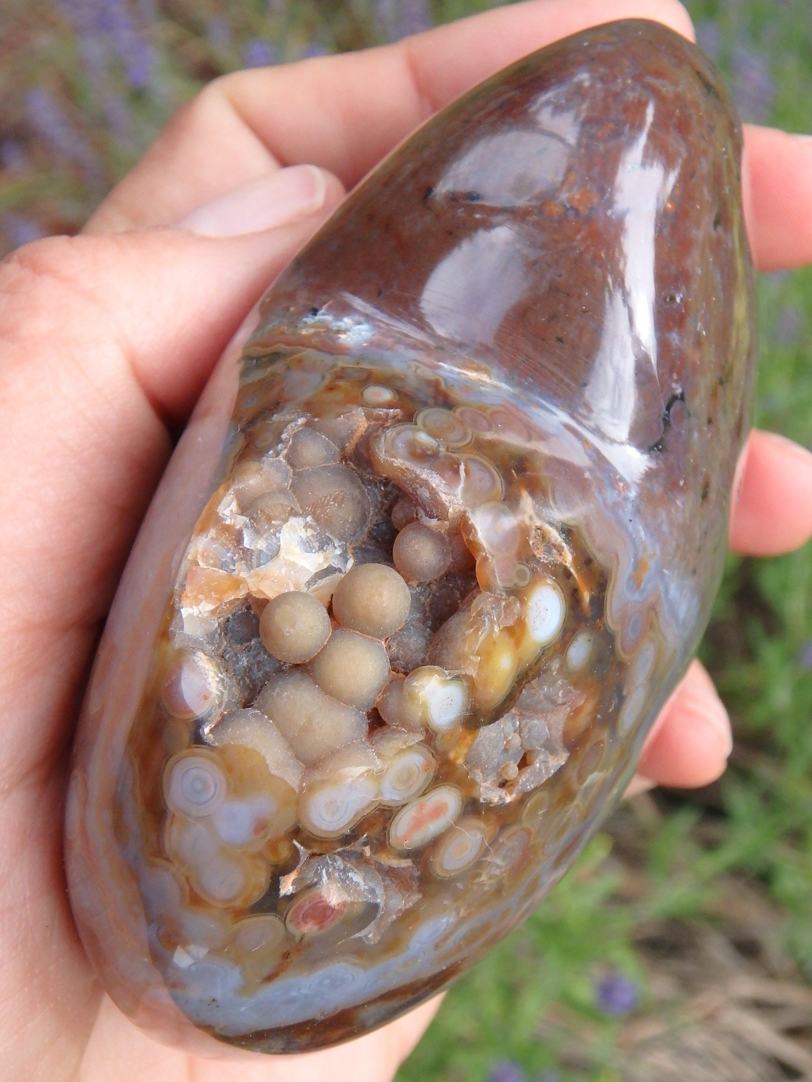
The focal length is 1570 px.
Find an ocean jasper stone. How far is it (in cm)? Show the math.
Pixel: (423, 558)
Endpoints: (188, 1043), (674, 36)
Size in the image = √((674 - 188)² + (1043 - 36)²) = 1118 px
Actual size ≈ 9.8 cm
Distance = focal length × actual size / size in the image = 1570 × 9.8 / 1118 = 13.8 cm
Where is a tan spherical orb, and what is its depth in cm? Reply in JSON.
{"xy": [351, 669], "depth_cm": 12.7}
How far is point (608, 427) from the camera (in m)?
0.14
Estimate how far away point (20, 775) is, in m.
0.16
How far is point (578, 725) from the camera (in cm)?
14.0
